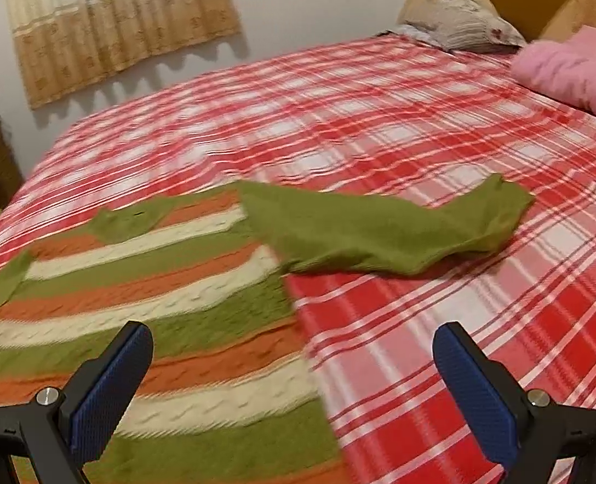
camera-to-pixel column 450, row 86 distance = 72.0 cm.
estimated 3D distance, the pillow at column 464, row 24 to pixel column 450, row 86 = 57.1 cm.
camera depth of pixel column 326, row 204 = 40.1 cm.
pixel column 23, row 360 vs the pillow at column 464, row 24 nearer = Pixel column 23, row 360.
